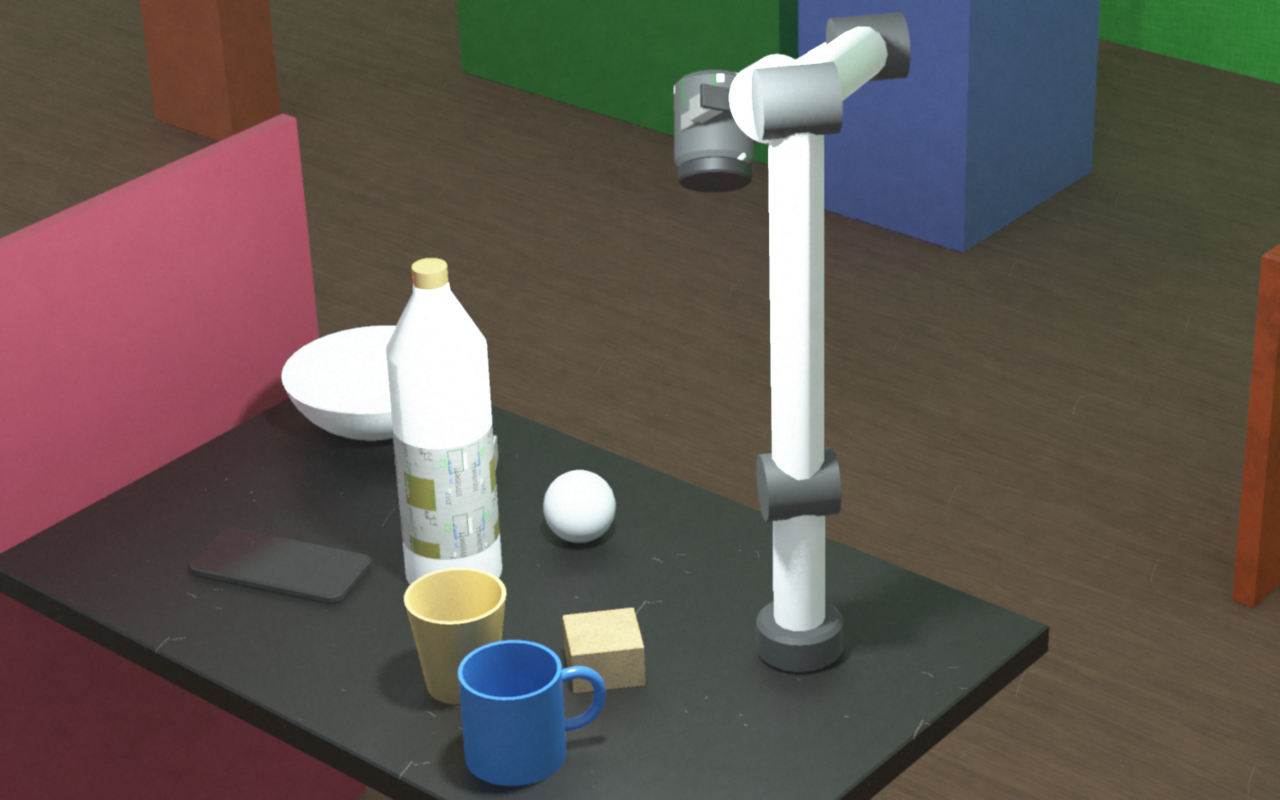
How wide do my fingers need to spread to hold the mug at (518, 711)? Give it in m.
=> roughly 0.12m
Does the ball at (579, 506) stretch wider than 0.1m? Yes or no?
=> no
Give the 3D distance separating the jar at (710, 141) and the mug at (518, 711). Give it in m.
=> roughly 0.61m
